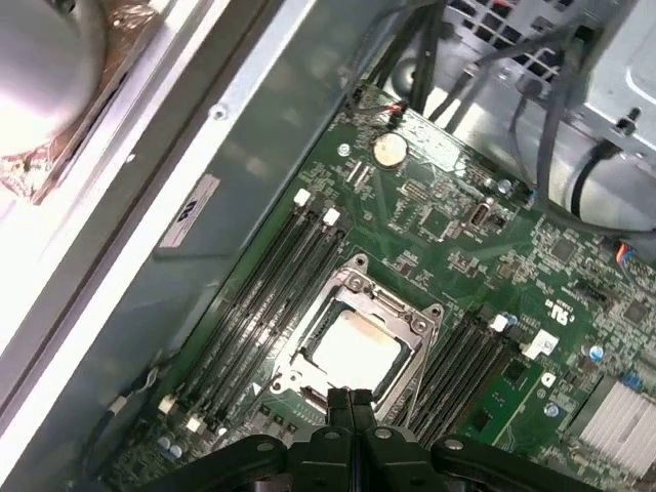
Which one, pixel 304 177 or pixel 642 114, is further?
pixel 304 177

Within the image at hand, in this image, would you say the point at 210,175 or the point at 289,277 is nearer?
the point at 210,175

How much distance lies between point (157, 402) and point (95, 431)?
5.5 cm

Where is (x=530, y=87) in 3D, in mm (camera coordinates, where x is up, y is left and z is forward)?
(105, -132, 260)

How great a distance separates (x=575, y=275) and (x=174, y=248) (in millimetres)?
231

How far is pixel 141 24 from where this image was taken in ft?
0.882

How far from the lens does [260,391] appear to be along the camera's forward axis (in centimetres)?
25.3

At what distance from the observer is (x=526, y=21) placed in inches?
8.65

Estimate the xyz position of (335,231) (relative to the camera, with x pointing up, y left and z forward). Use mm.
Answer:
(12, -6, 245)

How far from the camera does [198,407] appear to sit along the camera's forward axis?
0.806ft

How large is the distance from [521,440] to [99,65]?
1.189 feet

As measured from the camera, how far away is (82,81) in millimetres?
260

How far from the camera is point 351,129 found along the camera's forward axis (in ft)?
0.827

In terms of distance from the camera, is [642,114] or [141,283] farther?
[642,114]

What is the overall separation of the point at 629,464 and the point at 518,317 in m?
0.107

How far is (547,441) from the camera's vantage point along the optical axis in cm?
24.8

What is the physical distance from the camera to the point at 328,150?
0.829 ft
